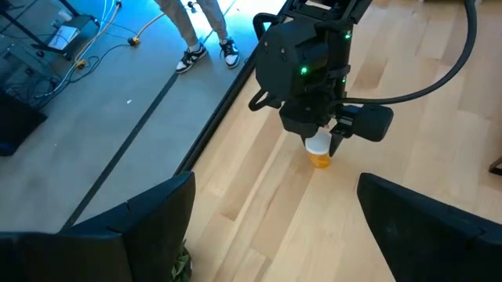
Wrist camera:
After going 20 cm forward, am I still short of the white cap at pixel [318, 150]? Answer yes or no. yes
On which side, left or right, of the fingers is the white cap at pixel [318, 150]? right
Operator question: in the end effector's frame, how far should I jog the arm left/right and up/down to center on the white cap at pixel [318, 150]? right: 9.6 cm and down: 9.8 cm
